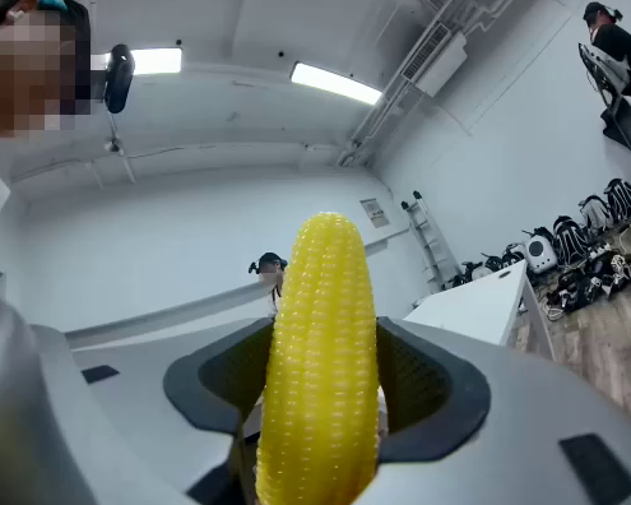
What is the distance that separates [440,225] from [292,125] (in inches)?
109.90

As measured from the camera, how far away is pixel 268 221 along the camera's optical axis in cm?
226.9

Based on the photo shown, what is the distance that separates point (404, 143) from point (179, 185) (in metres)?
3.548

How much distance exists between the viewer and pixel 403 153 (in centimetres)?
293.5

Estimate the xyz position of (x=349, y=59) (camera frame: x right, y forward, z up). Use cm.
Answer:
(42.1, 167.1, 240.3)

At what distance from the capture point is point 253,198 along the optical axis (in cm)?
230.6

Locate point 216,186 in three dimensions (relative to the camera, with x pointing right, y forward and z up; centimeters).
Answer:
(-124.9, 215.7, 78.4)

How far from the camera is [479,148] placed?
6.262ft

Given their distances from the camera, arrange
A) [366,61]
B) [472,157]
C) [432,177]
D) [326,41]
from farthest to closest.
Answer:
[432,177] > [472,157] > [366,61] > [326,41]

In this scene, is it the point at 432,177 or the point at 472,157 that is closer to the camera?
the point at 472,157

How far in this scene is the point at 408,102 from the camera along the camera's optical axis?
7.936ft

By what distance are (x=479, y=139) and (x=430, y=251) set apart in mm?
1950

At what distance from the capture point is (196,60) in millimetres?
1128

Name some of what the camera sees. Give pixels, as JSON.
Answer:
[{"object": "corn cob", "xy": [320, 369]}]

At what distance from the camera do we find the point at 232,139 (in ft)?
6.521

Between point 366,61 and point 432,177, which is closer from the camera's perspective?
point 366,61

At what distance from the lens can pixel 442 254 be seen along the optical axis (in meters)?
2.863

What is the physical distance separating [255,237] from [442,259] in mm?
2887
